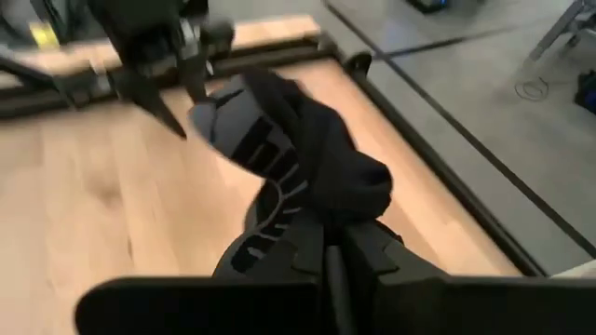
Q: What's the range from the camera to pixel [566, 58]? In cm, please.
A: approx. 273.6cm
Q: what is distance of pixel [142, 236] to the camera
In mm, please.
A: approx. 387mm
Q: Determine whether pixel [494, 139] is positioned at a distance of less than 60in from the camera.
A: no
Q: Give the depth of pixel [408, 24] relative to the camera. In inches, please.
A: approx. 106.1in
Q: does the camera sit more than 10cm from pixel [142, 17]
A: yes
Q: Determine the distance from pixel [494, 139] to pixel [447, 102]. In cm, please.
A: approx. 38.6cm
